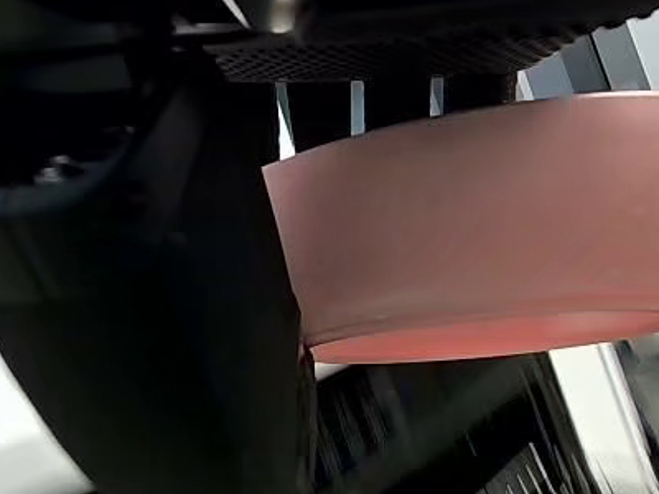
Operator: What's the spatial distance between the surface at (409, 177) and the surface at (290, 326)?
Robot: 3.1cm
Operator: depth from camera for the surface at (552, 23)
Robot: 5.8cm
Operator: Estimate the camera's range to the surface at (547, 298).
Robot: 8.5cm
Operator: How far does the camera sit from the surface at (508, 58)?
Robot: 7.6cm
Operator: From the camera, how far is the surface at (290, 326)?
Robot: 7.6cm
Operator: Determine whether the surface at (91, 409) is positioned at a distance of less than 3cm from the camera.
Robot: no
